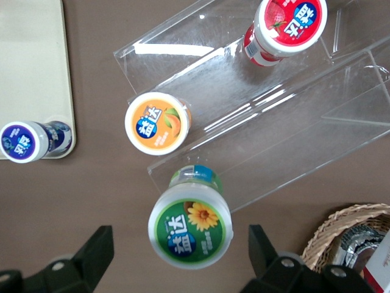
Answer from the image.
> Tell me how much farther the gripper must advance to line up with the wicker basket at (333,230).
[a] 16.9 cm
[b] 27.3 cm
a
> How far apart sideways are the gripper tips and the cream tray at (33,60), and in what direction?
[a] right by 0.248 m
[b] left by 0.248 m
b
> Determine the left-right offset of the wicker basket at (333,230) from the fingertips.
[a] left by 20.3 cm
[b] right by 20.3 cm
b
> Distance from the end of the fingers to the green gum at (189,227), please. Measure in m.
0.010 m
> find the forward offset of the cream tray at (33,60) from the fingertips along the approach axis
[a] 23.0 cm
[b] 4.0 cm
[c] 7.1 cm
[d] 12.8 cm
a
